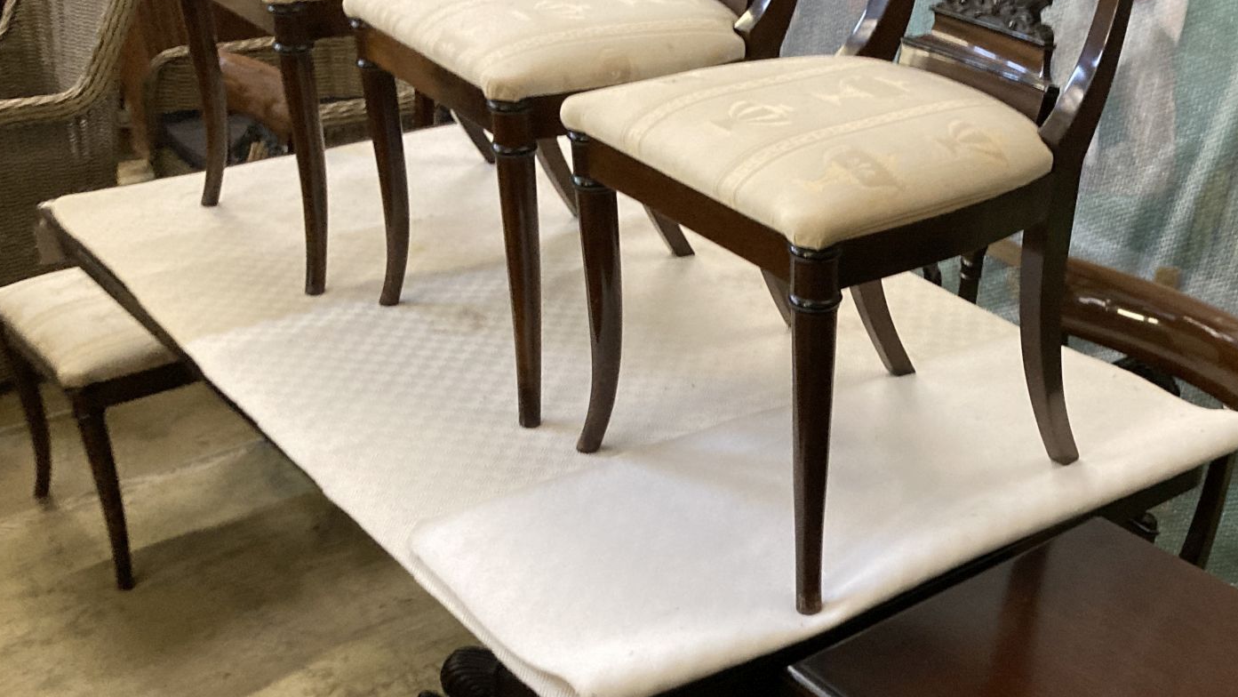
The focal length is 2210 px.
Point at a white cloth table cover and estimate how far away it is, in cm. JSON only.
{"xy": [674, 448], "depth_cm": 271.6}
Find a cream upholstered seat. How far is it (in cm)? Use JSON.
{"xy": [819, 140], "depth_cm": 229.9}
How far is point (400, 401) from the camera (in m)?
2.82
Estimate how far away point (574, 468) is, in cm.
266.6
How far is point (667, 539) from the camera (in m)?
2.52
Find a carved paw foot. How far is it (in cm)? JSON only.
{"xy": [457, 695], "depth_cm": 287.7}
